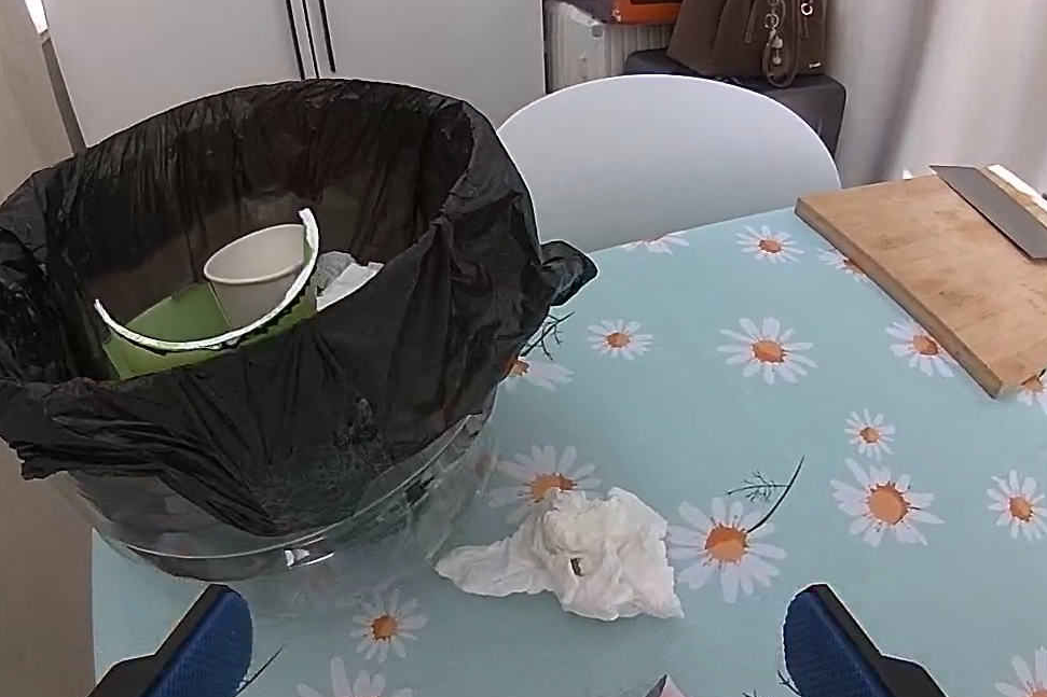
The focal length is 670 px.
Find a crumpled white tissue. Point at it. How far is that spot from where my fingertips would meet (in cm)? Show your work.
Where the fingertips would meet: pixel (513, 578), depth: about 13.1 cm
Crumpled white tissue: pixel (593, 557), depth: about 29.0 cm
Ahead = object depth - fingertip depth = 29.0 - 13.1 = 15.9 cm
Right of the fingertips: about 3.5 cm
Down from the fingertips: about 3.3 cm
Distance = sqrt(ahead^2 + right^2 + down^2) = sqrt(15.9^2 + 3.5^2 + 3.3^2) = 16.6 cm
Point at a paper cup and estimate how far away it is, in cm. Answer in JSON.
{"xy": [259, 272], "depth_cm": 32.4}
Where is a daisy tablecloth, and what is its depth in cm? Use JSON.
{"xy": [841, 460], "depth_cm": 36.2}
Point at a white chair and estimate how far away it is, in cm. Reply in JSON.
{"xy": [669, 148], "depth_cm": 59.2}
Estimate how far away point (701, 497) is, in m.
0.352
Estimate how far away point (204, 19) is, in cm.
100.6
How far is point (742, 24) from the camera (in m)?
0.961
